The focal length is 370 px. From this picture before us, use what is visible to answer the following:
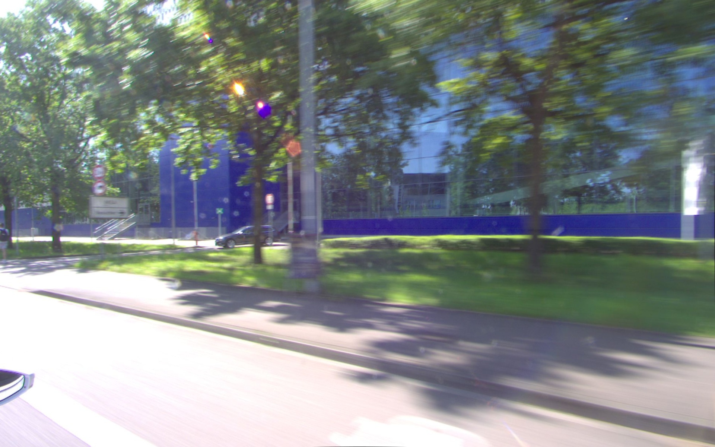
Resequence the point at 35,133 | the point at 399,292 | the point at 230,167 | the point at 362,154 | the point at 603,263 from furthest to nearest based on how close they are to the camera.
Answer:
the point at 230,167 > the point at 35,133 > the point at 362,154 > the point at 603,263 > the point at 399,292

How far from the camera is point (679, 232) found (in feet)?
77.1

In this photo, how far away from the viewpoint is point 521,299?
5941 mm

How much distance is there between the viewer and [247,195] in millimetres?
38247

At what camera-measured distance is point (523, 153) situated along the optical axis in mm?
15139

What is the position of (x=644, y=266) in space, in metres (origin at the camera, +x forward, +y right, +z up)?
(11.32, 8.85, -1.09)

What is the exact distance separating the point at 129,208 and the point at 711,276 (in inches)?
797

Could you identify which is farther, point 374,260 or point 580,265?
point 374,260

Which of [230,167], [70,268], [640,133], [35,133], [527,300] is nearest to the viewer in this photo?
[527,300]

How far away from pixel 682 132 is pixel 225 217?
114 feet

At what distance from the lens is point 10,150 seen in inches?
942

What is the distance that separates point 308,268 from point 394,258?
8.03 m

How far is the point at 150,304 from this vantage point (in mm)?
7078

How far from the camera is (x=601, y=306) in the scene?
18.2 feet

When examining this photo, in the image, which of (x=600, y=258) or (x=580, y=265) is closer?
(x=580, y=265)

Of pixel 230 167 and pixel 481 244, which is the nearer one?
pixel 481 244

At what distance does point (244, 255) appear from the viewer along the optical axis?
17.9 metres

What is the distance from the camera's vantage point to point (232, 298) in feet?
24.3

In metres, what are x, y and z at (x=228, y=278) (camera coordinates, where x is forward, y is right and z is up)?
(9.74, -3.46, -1.22)

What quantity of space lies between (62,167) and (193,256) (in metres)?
15.4

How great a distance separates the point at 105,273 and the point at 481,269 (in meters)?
12.2

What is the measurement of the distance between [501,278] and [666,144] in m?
6.26

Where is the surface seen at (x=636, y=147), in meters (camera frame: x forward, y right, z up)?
(9.03, 6.87, 1.97)
